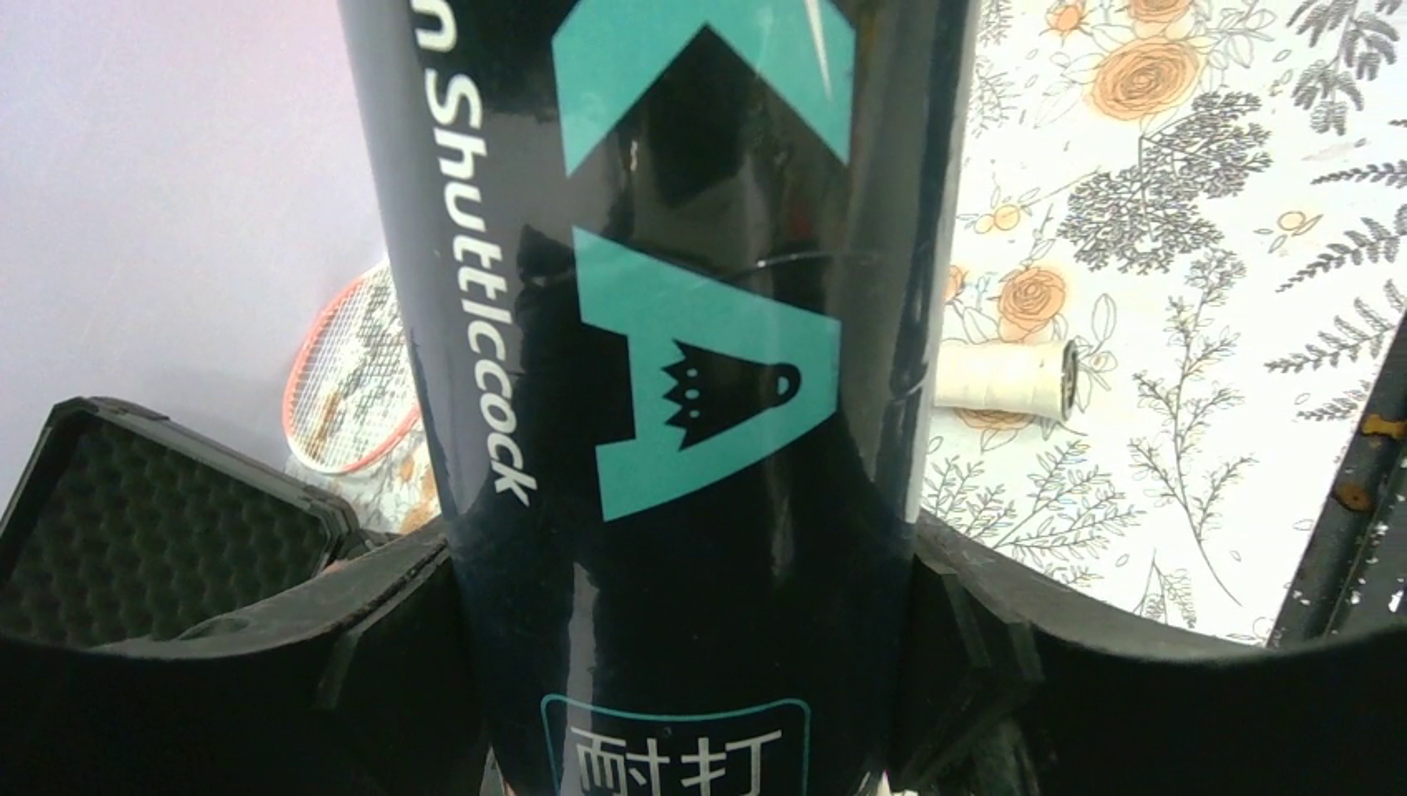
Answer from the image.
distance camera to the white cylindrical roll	26.8cm.
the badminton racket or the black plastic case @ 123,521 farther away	The badminton racket.
